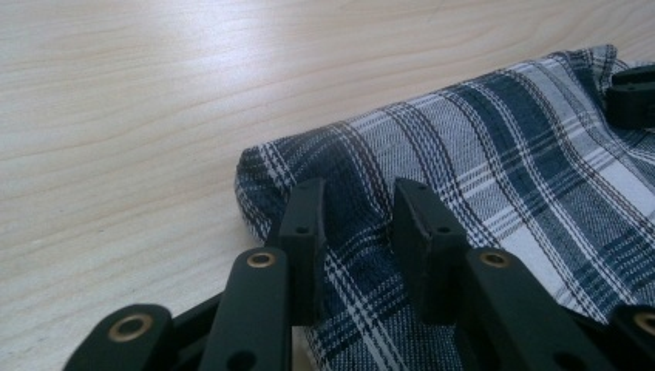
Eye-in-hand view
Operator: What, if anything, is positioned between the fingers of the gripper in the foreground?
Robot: A portion of a dark blue and white plaid cloth is positioned between the fingers.
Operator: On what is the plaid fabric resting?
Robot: The plaid fabric is resting on a light wood-grain surface.
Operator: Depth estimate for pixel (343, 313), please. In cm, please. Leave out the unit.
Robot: 9.3
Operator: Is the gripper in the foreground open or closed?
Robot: The gripper is open, with a gap between its two fingers.
